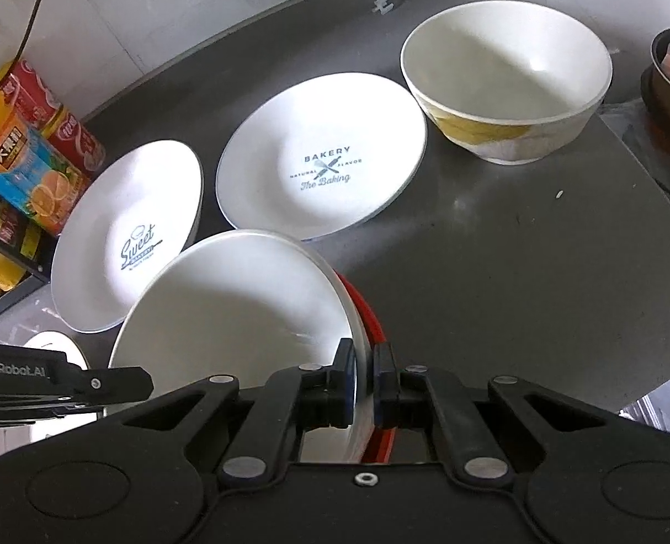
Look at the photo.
> depth of the desk located at (520, 239)
Use inches.
9.8
> Judge whether point (613, 213) lies more than 4 inches away from the camera. Reply YES or NO.
YES.
> Does point (605, 219) or point (461, 46) sit farther from the camera?
point (461, 46)
> Now find how far point (605, 219) is from point (461, 46). Use inches.
7.1
> What's the range from the camera to point (637, 260) (inches)?
8.4
> From this vantage point, how far off is point (527, 235) (inches)?
9.8
